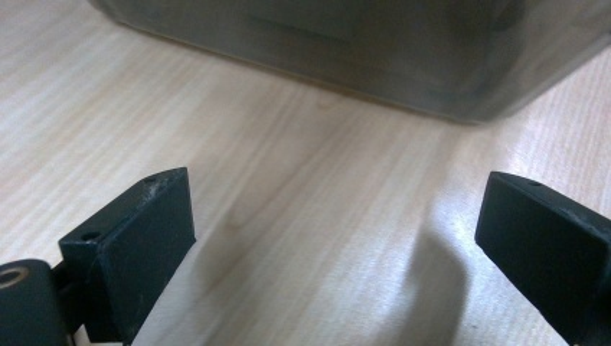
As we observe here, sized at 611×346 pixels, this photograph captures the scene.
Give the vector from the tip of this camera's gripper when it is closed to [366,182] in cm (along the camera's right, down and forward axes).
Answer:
(1.3, -0.4, 0.2)

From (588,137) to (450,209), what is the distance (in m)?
0.071

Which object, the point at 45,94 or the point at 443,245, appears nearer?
the point at 443,245

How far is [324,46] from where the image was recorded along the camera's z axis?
0.140 meters

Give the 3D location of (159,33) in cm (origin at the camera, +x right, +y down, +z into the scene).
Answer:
(-6.7, -6.3, 14.1)

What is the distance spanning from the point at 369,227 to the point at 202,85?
0.089 metres

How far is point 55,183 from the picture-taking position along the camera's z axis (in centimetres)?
11.2

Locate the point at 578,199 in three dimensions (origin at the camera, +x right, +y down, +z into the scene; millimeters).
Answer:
(101, 10, 115)

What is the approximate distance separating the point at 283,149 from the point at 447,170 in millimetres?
63

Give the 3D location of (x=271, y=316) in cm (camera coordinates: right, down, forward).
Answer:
(-1.0, 4.4, 9.6)

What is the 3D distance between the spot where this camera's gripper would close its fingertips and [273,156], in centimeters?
2.6

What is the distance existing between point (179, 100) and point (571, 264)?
13.3 centimetres

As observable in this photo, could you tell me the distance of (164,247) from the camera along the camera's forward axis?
7.6cm

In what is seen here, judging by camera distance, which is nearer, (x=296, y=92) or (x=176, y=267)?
(x=176, y=267)

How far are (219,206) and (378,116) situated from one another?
0.071 m

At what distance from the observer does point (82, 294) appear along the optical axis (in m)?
0.058

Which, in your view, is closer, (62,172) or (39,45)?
(62,172)

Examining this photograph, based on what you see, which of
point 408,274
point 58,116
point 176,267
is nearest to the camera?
point 176,267

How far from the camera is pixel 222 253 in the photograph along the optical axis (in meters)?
0.103

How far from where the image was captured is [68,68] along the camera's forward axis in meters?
0.133

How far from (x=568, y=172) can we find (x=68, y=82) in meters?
0.204

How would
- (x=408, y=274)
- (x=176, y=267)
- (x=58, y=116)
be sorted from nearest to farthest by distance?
(x=176, y=267)
(x=408, y=274)
(x=58, y=116)

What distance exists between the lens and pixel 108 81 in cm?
13.1

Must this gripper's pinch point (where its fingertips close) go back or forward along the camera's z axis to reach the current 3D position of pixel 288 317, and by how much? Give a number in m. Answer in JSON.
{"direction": "back", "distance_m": 0.017}

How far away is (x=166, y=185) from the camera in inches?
3.04

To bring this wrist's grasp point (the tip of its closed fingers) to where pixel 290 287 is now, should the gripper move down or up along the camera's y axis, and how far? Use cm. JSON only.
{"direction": "down", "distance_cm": 2.9}

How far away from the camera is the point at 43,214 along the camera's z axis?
107 mm
